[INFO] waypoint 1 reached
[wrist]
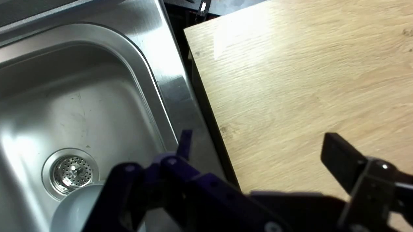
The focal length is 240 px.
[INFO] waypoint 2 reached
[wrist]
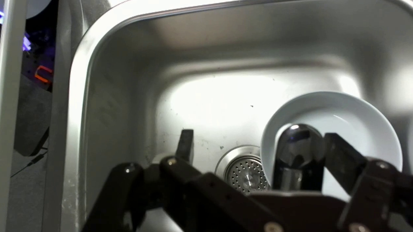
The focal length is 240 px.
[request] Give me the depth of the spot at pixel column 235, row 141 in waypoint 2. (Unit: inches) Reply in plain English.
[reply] The camera is 16.5 inches from the spot at pixel column 235, row 141 in waypoint 2.
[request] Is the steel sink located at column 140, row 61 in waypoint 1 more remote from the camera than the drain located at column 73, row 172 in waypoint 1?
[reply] No.
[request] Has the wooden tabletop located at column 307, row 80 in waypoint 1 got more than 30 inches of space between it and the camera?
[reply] No.
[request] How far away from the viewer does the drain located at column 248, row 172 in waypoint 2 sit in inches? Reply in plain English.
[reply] Somewhere near 16.0 inches.
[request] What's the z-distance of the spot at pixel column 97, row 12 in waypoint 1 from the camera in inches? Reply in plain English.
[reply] About 14.4 inches.
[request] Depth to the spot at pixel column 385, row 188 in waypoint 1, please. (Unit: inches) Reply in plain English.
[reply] Close to 3.6 inches.
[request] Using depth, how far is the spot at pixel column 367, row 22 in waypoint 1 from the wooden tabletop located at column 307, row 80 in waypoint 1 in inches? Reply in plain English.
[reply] That's roughly 5.3 inches.
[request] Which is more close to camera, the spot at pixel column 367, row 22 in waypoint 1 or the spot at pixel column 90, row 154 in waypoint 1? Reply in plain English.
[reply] Closer: the spot at pixel column 367, row 22 in waypoint 1
